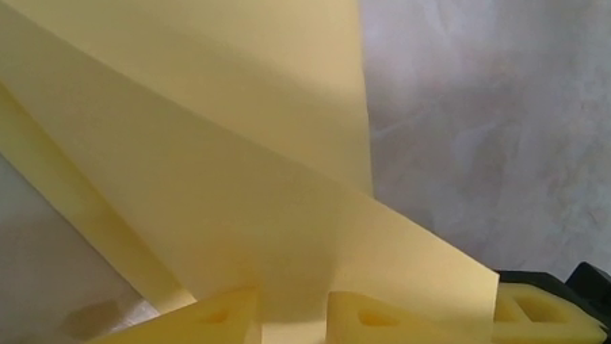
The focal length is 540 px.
Question: With depth held fixed, what translation aligns the gripper with the paper @ [152, 117]?
a. 0.9 inches to the right, then 1.4 inches up
b. 0.9 inches to the left, then 1.4 inches down
c. 0.9 inches to the left, then 1.4 inches up
d. 0.9 inches to the right, then 1.4 inches down
Answer: c. 0.9 inches to the left, then 1.4 inches up

Question: Along the line the hand is pointing, how far ahead of the fingertips does the paper @ [152, 117] lie?
Answer: 0.3 inches

